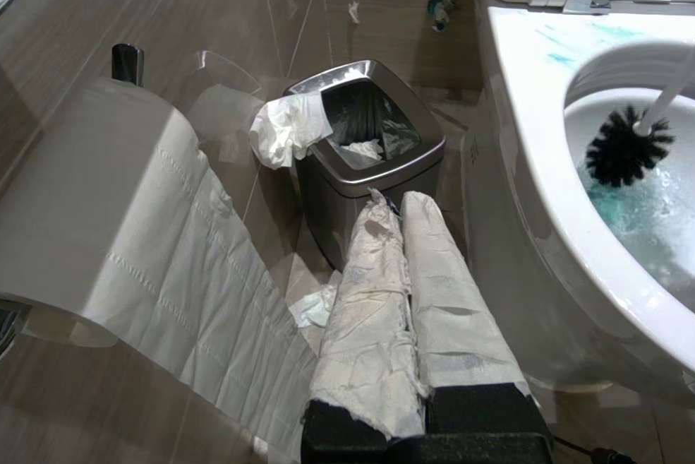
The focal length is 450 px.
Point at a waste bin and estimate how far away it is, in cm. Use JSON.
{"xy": [377, 114], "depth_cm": 72.7}
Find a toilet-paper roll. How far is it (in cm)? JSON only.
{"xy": [113, 244], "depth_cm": 17.7}
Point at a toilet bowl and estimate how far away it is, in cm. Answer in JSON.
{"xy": [640, 280], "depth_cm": 36.4}
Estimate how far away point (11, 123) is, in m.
0.225
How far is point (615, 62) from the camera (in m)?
0.538
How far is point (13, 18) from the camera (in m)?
0.219
